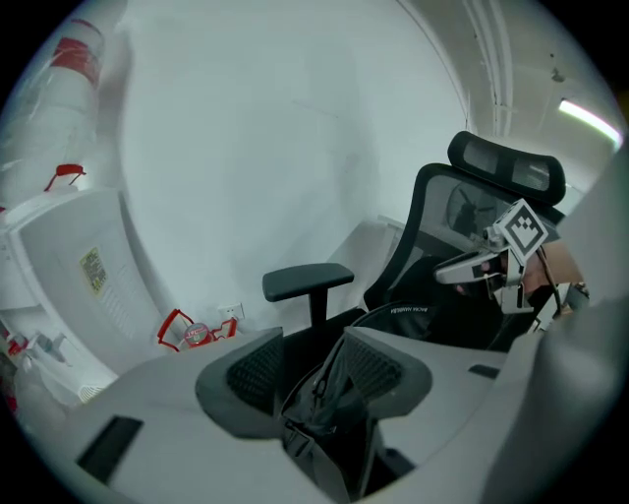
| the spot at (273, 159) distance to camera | 378 millimeters |
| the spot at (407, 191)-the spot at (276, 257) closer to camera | The spot at (276, 257) |
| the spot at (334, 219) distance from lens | 588 millimeters |
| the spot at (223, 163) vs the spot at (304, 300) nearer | The spot at (223, 163) |
